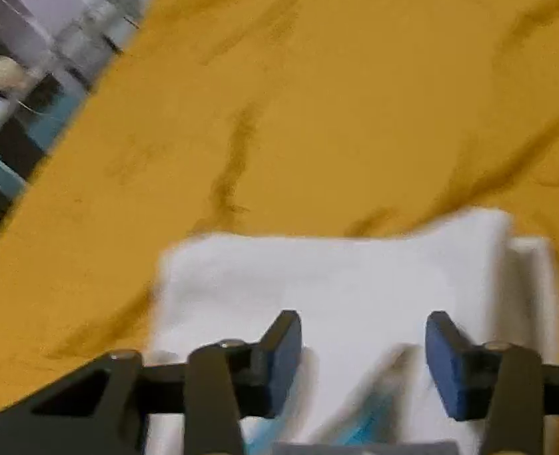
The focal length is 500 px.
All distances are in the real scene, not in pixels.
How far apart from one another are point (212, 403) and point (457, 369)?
4.9 centimetres

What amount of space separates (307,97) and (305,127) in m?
0.06

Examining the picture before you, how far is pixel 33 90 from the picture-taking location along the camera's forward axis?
2051mm

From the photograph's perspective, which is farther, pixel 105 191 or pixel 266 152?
pixel 105 191

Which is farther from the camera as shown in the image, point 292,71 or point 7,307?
point 7,307

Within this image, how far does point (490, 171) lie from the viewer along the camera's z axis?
0.775 ft

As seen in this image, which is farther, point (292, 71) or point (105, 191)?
point (105, 191)

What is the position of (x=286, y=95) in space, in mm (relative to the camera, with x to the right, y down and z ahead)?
(5, -133, 492)

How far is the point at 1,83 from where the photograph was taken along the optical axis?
75.99 inches

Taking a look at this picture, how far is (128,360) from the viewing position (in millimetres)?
92

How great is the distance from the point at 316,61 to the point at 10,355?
1.636 feet

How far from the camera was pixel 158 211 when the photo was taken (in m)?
0.49

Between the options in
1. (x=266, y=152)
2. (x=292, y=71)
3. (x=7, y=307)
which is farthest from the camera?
(x=7, y=307)

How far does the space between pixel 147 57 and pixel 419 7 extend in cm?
99.3

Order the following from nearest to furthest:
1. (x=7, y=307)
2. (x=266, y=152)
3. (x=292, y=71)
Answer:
(x=266, y=152), (x=292, y=71), (x=7, y=307)

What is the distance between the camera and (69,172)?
0.94 m

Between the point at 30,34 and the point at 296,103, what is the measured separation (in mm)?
2210

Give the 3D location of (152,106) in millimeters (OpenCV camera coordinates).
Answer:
(-241, -220, 892)

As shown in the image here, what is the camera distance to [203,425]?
7.1cm

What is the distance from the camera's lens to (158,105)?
2.834 ft

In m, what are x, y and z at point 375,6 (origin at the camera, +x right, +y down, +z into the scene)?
(0.104, -0.254, 0.524)

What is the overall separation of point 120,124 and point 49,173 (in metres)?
0.23

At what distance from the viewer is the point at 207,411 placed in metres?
0.07
